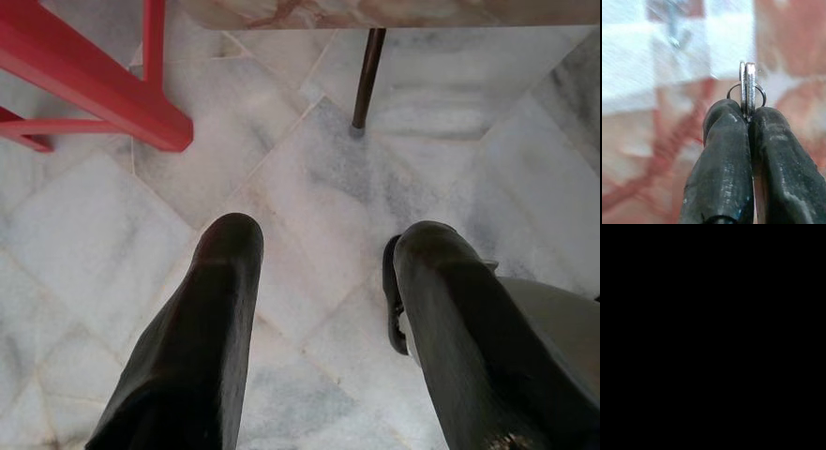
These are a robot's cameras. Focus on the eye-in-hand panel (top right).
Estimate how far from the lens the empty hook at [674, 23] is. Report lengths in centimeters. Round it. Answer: 13
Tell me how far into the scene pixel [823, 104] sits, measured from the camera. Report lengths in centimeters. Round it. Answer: 21
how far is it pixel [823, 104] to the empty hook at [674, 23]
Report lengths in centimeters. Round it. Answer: 15
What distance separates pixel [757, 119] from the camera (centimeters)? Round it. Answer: 8
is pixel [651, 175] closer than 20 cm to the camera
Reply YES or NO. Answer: YES
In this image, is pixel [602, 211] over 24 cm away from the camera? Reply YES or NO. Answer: NO
